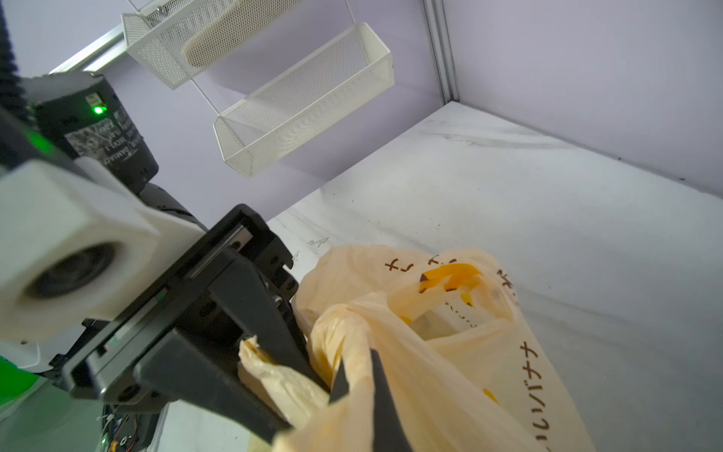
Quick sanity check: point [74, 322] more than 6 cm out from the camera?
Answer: yes
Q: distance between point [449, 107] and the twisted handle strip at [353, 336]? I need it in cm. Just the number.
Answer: 60.9
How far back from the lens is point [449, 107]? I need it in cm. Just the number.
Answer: 58.8
